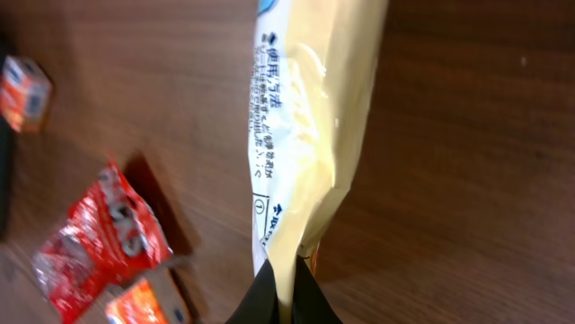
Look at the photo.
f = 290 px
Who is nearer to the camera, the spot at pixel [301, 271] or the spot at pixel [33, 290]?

spot at pixel [301, 271]

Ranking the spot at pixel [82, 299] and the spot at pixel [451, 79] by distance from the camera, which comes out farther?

spot at pixel [82, 299]

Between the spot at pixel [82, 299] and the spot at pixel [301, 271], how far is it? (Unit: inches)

11.7

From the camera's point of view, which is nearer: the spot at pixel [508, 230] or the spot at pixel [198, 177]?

spot at pixel [508, 230]

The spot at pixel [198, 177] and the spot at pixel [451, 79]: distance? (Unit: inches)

7.6

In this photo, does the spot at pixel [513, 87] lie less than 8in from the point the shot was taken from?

Yes

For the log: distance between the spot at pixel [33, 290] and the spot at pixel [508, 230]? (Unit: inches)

22.1

